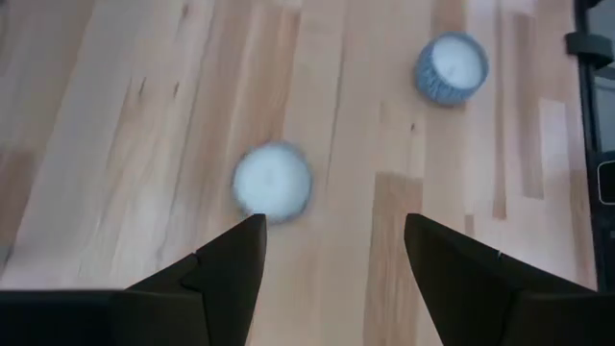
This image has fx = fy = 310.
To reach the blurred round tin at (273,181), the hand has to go left.
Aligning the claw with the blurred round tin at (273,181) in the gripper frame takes 1.5 inches to the left and 1.1 inches down.
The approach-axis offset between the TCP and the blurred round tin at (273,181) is 4.9 inches.
